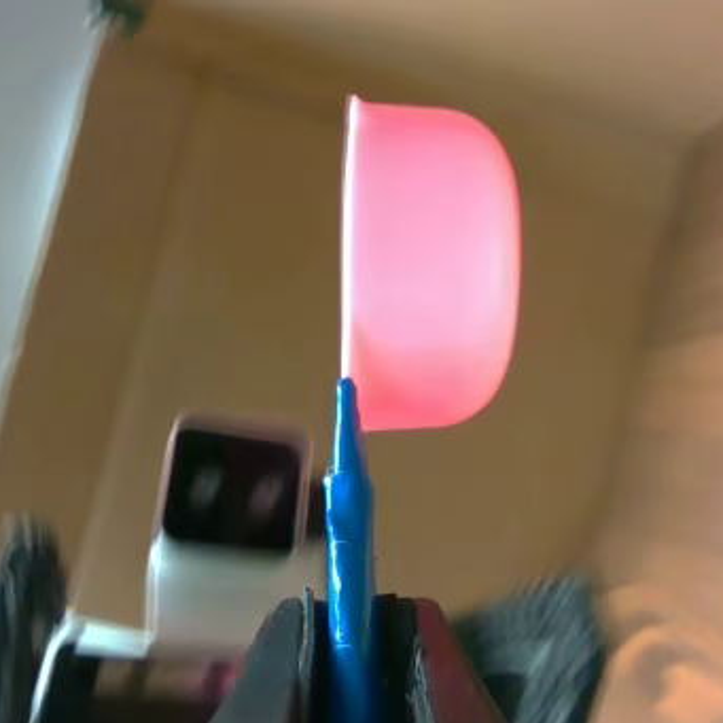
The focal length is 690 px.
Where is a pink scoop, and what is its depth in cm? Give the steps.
Location: (429, 187)
Edge pixels: (430, 109), (430, 427)
Apparent size = 427 - 109 = 318 px
Actual size ≈ 6.3 cm
Distance = focal length × actual size / apparent size = 690 × 6.3 / 318 = 13.7 cm
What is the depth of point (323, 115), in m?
0.835
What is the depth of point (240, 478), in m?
0.206
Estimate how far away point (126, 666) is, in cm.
17.8
